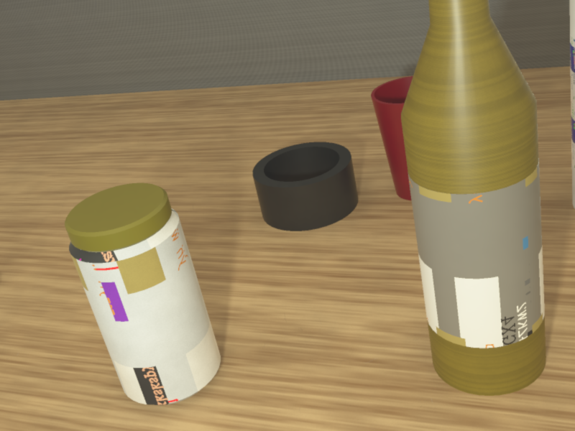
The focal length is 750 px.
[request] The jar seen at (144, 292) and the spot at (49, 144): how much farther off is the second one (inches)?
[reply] 23 in
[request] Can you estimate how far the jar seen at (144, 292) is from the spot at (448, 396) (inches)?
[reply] 8 in
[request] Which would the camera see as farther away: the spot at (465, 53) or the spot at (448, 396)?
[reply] the spot at (448, 396)
